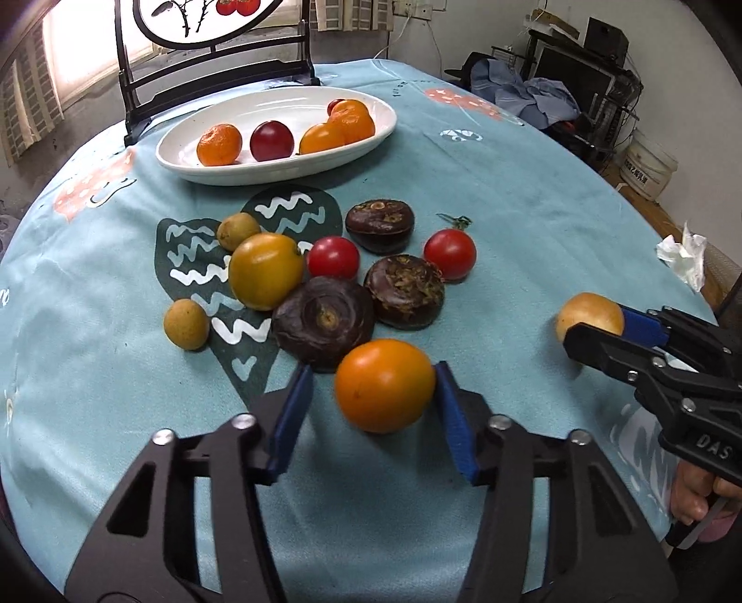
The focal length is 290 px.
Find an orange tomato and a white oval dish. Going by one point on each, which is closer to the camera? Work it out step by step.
Orange tomato: at (384, 383), depth: about 9.6 cm
White oval dish: at (279, 172), depth: about 18.3 cm
Depths: 9.6 < 18.3
Closer to the camera: orange tomato
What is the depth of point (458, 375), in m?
0.131
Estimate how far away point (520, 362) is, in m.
0.134
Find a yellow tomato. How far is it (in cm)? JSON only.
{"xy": [265, 270], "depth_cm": 12.4}
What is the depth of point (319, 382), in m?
0.124
